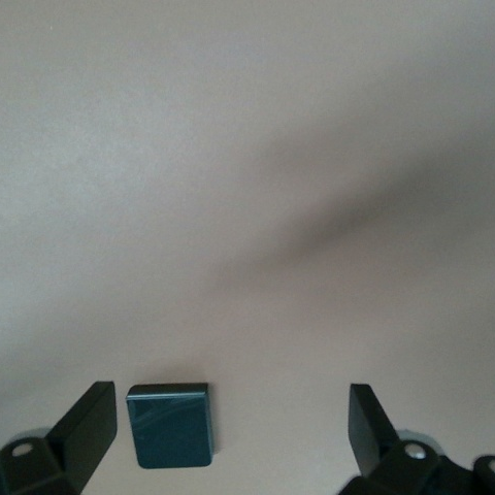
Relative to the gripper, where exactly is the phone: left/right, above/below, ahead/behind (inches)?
2.8 inches left, 4.8 inches down, 7.2 inches forward
